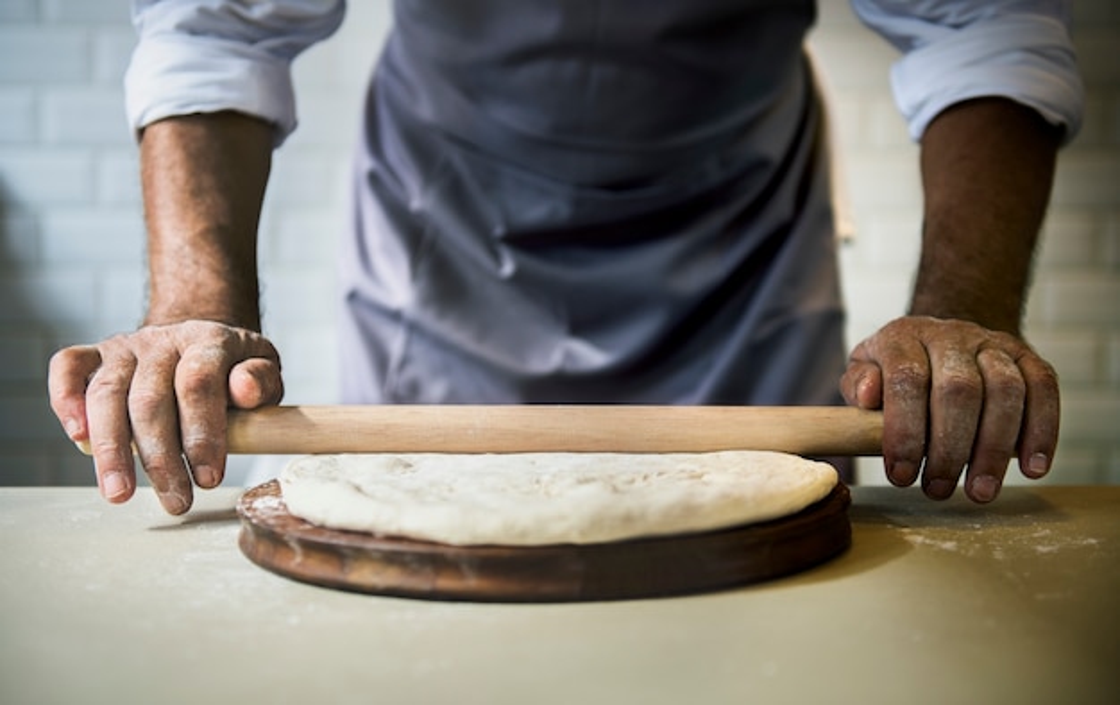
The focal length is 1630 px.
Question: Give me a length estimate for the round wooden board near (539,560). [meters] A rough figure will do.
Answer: Roughly 0.28 m

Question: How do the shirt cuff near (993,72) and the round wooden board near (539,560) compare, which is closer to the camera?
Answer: The round wooden board

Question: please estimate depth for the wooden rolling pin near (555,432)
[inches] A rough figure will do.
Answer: Roughly 35 in

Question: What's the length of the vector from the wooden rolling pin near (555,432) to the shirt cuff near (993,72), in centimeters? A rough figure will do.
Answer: Roughly 42 cm

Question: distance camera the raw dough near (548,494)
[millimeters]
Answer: Roughly 767 mm

